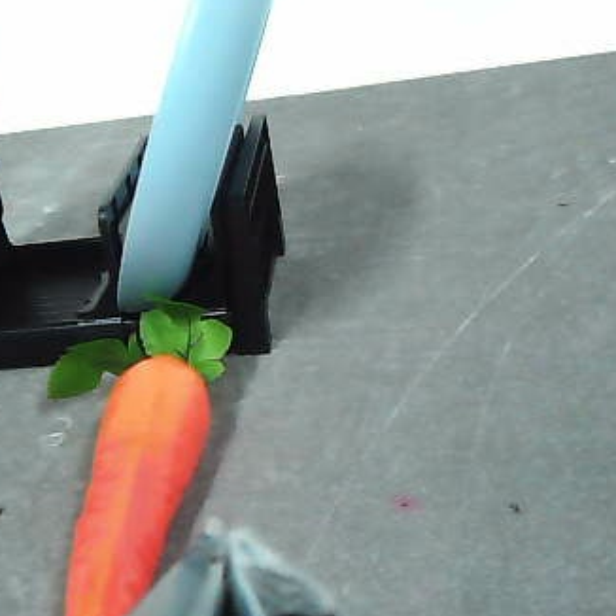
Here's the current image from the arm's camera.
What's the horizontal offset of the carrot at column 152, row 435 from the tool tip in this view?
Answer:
left by 1.1 inches
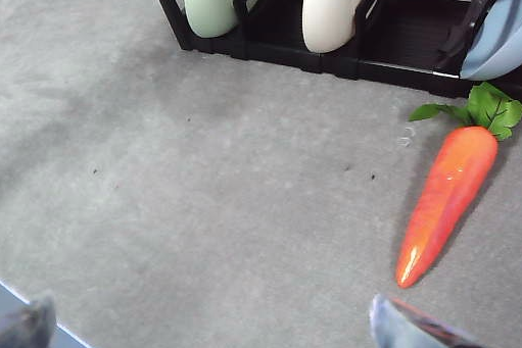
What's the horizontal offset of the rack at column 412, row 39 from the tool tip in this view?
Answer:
right by 7.8 inches
